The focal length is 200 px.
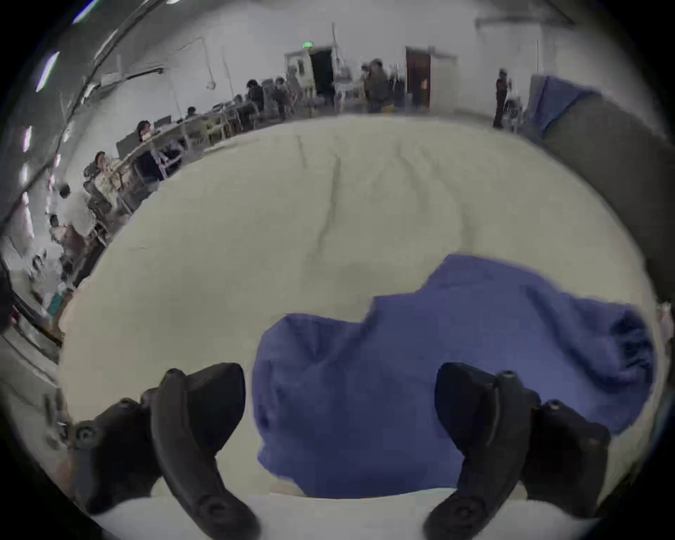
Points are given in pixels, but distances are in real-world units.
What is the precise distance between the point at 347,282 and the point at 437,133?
0.594 metres

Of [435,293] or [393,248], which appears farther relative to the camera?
[393,248]

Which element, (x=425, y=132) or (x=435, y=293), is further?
(x=425, y=132)

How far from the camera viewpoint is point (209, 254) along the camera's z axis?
0.812 ft

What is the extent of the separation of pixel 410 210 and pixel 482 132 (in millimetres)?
741

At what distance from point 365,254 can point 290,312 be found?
97 millimetres

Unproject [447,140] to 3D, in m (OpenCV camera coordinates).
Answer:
(0.310, -0.369, 0.433)

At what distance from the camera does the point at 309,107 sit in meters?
2.764

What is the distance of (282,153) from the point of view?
0.443m

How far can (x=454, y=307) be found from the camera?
162mm

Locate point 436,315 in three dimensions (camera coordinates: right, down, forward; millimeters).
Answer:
(87, 40, 160)

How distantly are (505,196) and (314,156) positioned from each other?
1.294 feet

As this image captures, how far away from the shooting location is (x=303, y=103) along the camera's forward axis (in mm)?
2662

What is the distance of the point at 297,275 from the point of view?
0.206 metres

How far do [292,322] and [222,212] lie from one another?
0.260 metres

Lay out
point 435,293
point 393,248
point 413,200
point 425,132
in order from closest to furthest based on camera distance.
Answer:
point 435,293 → point 393,248 → point 413,200 → point 425,132

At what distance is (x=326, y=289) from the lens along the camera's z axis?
0.630 feet

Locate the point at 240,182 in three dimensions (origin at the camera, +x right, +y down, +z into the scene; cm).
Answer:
(-20.8, -18.9, 37.3)

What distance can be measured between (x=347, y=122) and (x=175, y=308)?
0.734 m

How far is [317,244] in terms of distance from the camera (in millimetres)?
229

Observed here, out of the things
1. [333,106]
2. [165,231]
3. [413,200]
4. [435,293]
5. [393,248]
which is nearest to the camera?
[435,293]

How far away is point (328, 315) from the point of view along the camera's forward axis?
0.575ft
